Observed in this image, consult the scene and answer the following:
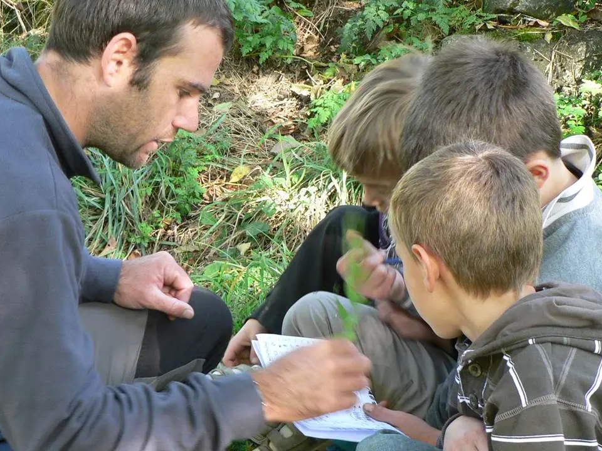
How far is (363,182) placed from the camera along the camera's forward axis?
2.83 meters

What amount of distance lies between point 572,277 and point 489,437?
0.57 meters

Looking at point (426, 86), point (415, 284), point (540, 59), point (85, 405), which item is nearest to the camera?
point (85, 405)

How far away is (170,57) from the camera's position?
83.3 inches

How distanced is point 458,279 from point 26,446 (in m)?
1.10

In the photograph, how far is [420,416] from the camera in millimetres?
2645

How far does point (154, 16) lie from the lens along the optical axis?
2065mm

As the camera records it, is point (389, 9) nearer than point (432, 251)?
No

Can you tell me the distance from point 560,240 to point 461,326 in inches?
16.9

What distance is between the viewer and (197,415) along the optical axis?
5.80ft

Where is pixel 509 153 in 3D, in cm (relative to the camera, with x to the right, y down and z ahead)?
(56, -19, 204)

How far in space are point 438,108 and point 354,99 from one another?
64cm

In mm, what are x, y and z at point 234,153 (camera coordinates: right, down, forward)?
(-443, -480, 5074)

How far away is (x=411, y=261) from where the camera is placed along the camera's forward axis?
79.6 inches

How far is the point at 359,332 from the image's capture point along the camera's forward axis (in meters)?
2.68

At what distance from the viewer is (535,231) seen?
1.93 m

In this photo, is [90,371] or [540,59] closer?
[90,371]

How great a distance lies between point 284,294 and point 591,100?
2657mm

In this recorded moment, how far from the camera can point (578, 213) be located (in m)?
2.22

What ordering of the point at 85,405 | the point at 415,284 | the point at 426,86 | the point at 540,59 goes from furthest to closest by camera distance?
the point at 540,59 → the point at 426,86 → the point at 415,284 → the point at 85,405

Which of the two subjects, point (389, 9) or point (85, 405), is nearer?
point (85, 405)

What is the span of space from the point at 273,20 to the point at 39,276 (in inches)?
169

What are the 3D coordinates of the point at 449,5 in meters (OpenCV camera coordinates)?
(1.05, -1.56, 5.42)
